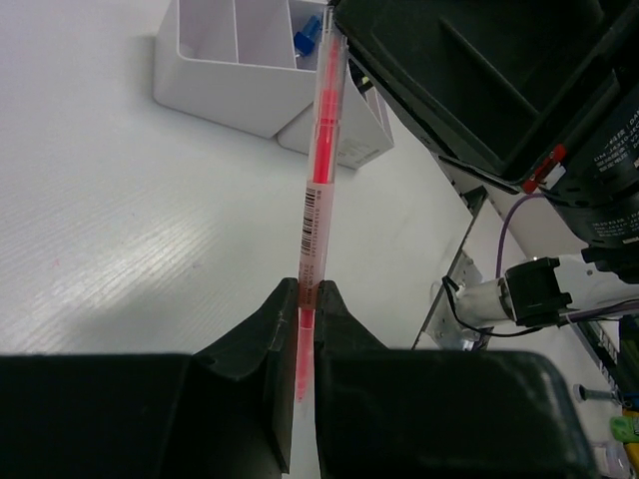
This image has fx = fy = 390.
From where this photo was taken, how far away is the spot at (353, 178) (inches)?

I'd say 21.9 in.

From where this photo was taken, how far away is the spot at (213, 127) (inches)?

I'd say 16.7 in.

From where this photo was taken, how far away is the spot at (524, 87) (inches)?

I'd say 5.3 in.

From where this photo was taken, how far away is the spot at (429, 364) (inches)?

I'd say 1.4 in.

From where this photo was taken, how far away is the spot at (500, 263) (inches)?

I'd say 29.3 in.

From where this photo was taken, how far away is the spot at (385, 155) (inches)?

I'd say 24.7 in.

